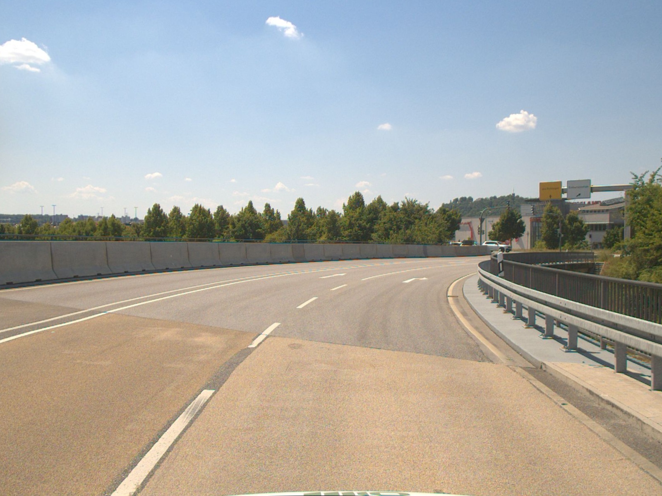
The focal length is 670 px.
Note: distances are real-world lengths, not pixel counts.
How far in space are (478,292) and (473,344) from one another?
10.4 meters

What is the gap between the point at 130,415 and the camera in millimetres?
5949

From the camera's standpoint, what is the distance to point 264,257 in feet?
131

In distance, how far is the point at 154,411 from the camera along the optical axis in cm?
609

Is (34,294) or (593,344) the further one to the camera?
(34,294)

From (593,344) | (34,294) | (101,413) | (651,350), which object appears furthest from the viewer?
(34,294)

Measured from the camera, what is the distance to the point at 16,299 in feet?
50.1

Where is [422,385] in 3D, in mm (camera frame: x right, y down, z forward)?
(1023, 1469, 7532)

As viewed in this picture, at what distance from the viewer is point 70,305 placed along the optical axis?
14.4 metres

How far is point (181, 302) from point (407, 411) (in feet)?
34.8

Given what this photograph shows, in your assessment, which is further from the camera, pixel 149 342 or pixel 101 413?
pixel 149 342

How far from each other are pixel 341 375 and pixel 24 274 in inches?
548

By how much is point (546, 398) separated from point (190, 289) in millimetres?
14477

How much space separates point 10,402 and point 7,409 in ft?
0.83

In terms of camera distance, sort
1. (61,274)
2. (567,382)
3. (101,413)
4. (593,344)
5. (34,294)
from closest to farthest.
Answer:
(101,413) → (567,382) → (593,344) → (34,294) → (61,274)

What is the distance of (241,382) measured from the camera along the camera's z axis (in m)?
7.41

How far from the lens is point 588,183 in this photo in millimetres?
74635

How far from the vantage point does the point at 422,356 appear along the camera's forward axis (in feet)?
31.1

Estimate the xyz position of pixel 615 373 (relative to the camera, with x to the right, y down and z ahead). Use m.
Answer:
(3.34, 1.41, 7.90)

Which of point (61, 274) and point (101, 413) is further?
point (61, 274)

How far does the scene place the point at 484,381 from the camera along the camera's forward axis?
7857 millimetres

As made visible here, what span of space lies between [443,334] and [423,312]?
375 centimetres

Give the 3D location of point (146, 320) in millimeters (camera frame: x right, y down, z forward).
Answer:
(-3518, 1310, 12699)
